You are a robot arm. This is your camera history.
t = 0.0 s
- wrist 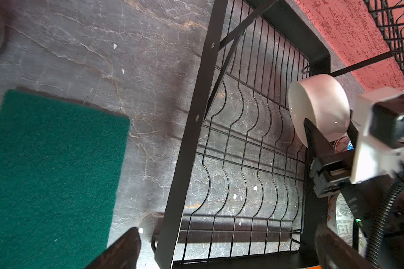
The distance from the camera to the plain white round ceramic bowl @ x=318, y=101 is 24.4 centimetres.
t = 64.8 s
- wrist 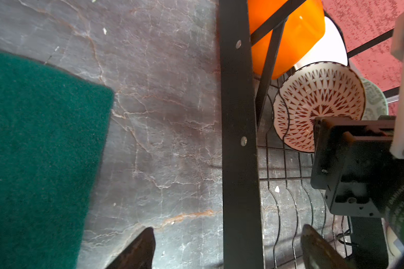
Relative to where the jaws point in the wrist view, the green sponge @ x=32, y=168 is 1.8 centimetres up.
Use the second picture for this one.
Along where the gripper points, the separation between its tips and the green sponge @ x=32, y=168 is 3.3 centimetres.
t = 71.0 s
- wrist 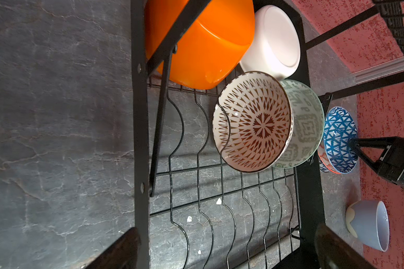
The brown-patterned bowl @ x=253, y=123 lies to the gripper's right.
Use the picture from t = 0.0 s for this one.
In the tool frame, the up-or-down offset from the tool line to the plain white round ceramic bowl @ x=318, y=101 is 1.7 centimetres up.
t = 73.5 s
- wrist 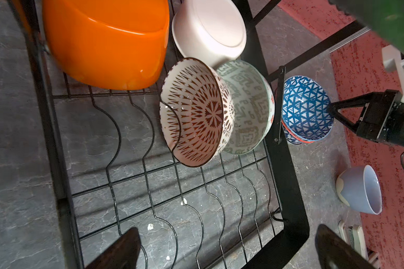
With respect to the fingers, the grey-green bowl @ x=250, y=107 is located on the right.
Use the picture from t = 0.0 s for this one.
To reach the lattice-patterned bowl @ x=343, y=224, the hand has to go right.
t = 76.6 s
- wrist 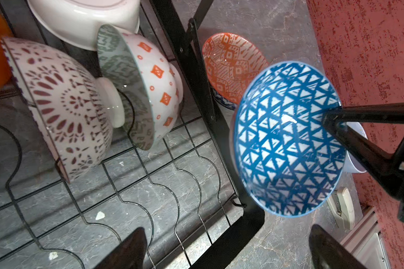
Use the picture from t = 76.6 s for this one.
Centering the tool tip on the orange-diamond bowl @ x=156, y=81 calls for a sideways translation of 5.8 centimetres left.
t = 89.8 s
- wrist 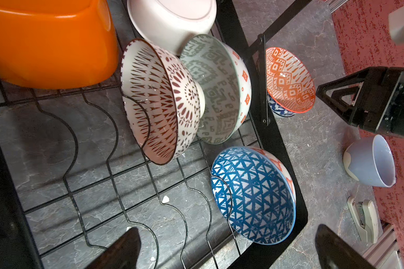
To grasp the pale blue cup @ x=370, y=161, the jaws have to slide right.
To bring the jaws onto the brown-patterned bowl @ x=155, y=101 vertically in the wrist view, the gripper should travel 2.3 centimetres up.
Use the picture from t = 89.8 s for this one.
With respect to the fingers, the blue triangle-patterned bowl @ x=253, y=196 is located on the right.
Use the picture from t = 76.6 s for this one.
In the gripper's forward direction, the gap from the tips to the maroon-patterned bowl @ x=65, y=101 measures 5.6 centimetres.
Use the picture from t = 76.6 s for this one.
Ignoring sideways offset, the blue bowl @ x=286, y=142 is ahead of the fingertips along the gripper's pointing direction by 10.3 centimetres.
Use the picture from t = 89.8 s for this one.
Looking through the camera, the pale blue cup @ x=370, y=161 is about 40.0 centimetres away.
